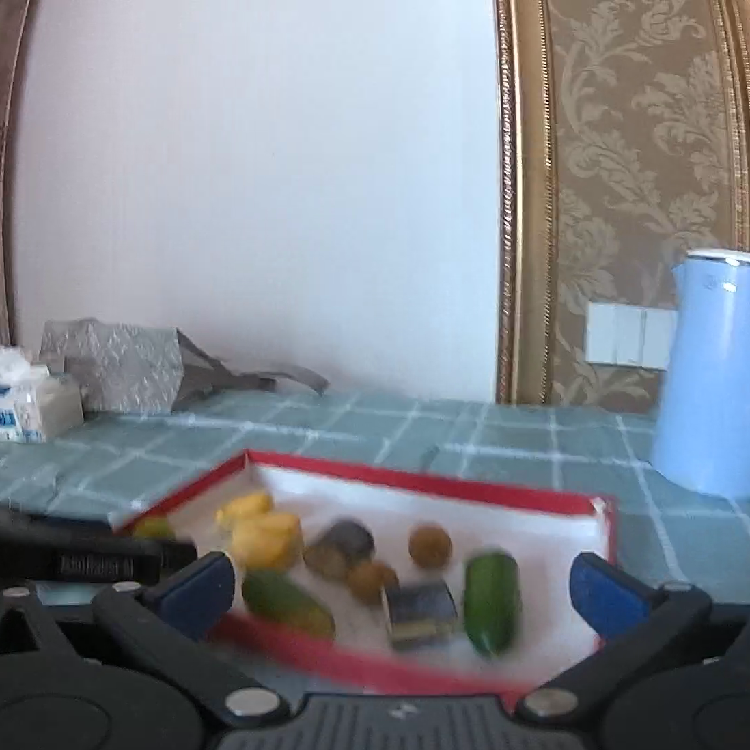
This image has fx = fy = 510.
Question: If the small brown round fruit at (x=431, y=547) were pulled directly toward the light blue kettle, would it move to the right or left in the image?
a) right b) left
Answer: a) right

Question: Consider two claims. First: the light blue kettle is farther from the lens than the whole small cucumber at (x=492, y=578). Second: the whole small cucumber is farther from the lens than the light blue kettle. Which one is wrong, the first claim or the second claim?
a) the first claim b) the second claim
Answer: b) the second claim

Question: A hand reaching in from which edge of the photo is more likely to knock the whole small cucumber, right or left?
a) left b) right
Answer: b) right

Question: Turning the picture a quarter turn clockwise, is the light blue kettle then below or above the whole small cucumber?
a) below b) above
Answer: a) below

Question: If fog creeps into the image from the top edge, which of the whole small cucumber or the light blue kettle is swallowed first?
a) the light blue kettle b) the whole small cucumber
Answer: a) the light blue kettle

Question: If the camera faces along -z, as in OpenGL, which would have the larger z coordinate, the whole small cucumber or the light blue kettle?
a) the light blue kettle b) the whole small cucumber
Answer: b) the whole small cucumber

